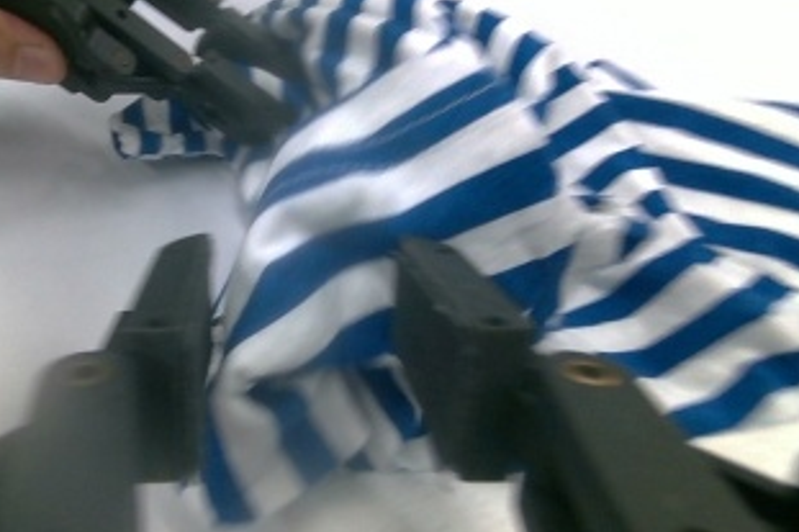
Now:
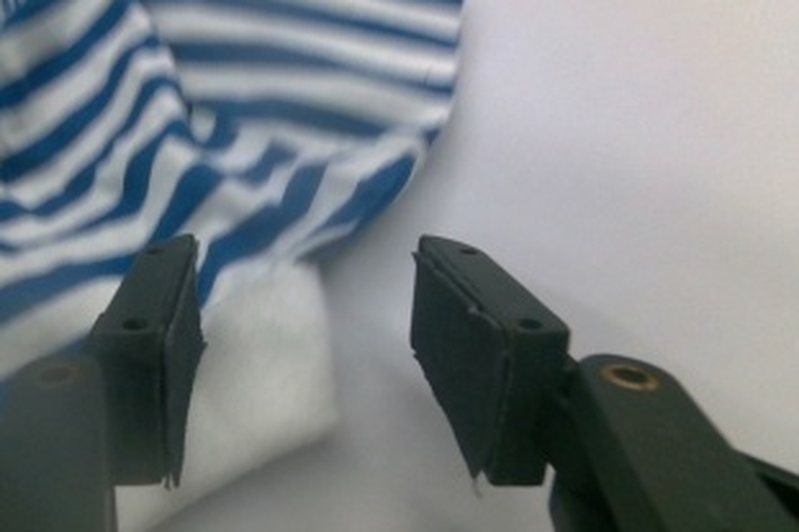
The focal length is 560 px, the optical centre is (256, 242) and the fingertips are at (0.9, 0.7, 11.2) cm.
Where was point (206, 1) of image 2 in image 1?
[691, 131]
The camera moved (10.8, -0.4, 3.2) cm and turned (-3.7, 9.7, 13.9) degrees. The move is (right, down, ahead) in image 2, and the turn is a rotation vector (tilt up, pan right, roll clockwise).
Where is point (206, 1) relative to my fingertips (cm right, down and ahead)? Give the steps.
In image 1: (691, 131)
Lens distortion: small
Corrected for the turn = (691, 131) rotated by (3.7, -9.7, -13.9) degrees = (524, 24)
Parallax in x = 524 - 206 = 318 px
Pixels from centre = 524 - 256 = 268 px
Depth = (focal length * move right - pixels from centre * move ahead) / parallax = (560 * 10.8 - 268 * 3.2) / 318 = (6048 - 857.6) / 318 = 5190.4 / 318 = 16.3 cm
Right of the camera = (x - centre x) * depth / focal length = (206 - 256) * 16.3 / 560 = -1.5 cm
Down from the camera = (y - centre y) * depth / focal length = (1 - 242) * 16.3 / 560 = -7.0 cm
Offset = (right, down, depth) - fingertips = (-1.5, -7.0, 16.3) - (0.9, 0.7, 11.2) = (-2.4, -7.7, 5.1) cm
Between the fingers? no
